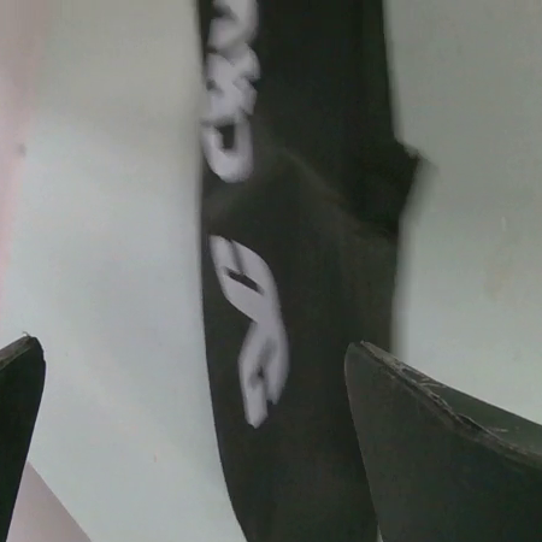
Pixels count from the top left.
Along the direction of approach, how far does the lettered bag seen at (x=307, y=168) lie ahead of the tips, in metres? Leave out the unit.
0.172
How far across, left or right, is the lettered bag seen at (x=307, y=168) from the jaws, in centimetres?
6.8 right
